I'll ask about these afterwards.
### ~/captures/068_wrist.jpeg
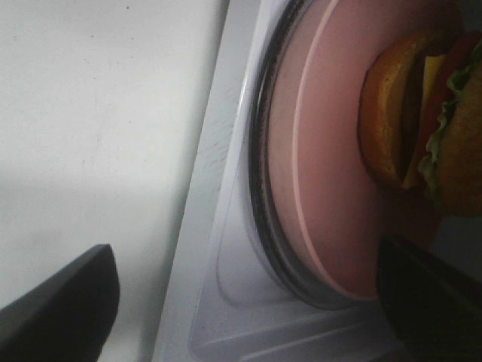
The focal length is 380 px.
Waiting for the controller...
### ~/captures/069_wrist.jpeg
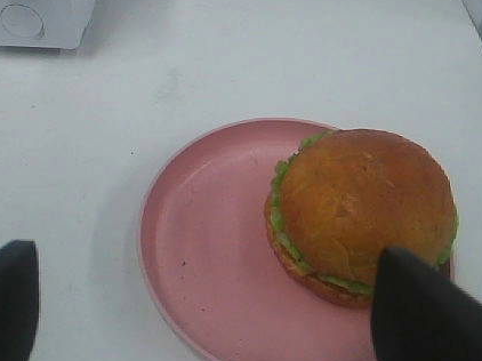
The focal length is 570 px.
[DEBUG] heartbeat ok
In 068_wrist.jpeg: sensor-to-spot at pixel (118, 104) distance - 19cm
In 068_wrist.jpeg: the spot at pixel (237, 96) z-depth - 19cm
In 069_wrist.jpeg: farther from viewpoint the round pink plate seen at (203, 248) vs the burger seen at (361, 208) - The round pink plate
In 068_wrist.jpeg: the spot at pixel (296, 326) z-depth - 24cm
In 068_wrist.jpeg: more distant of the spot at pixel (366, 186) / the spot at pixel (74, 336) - The spot at pixel (366, 186)
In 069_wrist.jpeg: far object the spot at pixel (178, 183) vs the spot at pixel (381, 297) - The spot at pixel (178, 183)
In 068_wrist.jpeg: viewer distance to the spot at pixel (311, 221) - 23cm
